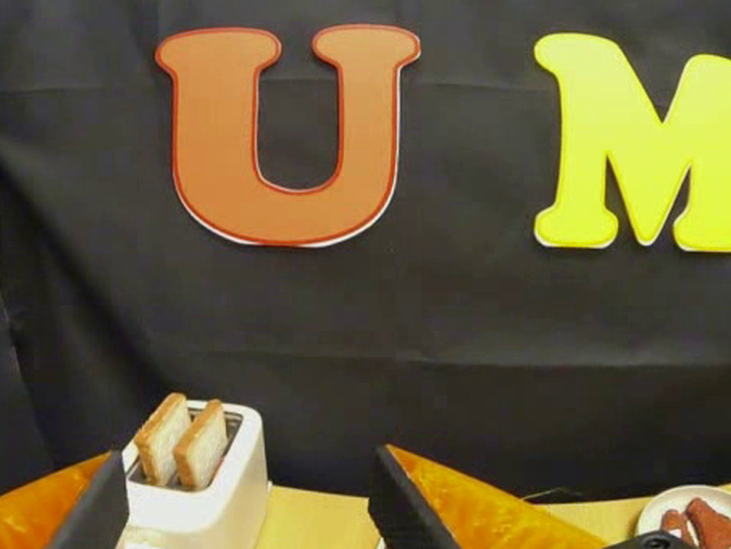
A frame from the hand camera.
- depth diff the surface at (570, 419) - the surface at (10, 107) (cm): 12.9
- depth diff the surface at (115, 422) - the surface at (576, 202) (cm): 9.3
- the surface at (359, 399) depth estimate (cm): 66.4
- the surface at (57, 215) z distance from camera (cm): 58.2
- Distance (the surface at (570, 419), the surface at (359, 399)) (cm): 30.4
